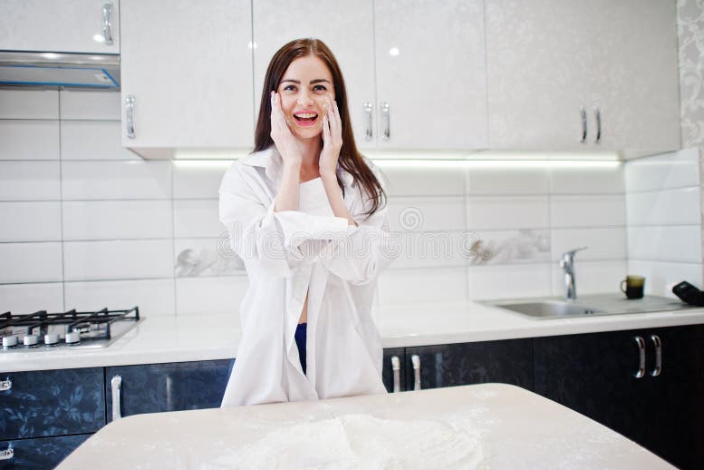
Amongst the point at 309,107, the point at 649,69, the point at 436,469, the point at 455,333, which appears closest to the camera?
the point at 436,469

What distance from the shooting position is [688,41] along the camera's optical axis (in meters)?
1.90

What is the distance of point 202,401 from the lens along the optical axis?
135 centimetres

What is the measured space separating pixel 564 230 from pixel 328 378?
5.25 feet

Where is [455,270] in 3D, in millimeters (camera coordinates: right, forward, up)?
(499, 2088, -173)

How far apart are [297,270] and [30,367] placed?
859 millimetres

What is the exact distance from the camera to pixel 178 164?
189 cm

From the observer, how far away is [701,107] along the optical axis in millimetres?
1851

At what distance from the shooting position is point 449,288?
81.9 inches

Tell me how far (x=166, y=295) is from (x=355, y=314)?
108 centimetres

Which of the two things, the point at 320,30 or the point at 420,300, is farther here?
the point at 420,300

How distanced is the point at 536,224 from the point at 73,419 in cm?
204

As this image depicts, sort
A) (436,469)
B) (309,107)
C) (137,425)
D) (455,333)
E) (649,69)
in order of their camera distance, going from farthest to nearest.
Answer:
1. (649,69)
2. (455,333)
3. (309,107)
4. (137,425)
5. (436,469)

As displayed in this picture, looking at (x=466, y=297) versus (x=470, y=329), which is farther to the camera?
(x=466, y=297)

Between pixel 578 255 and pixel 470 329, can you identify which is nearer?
pixel 470 329

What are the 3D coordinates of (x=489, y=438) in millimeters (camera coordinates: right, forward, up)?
(212, 667, -313)

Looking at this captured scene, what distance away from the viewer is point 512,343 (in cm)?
153

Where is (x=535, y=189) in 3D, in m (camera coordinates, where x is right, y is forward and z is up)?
(0.92, 2.15, 0.23)

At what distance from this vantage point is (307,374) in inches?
44.2

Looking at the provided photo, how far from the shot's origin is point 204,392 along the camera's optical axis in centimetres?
135

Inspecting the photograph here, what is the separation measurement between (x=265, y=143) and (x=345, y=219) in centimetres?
37

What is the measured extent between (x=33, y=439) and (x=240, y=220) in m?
0.94

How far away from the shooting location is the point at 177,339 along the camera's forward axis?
144cm
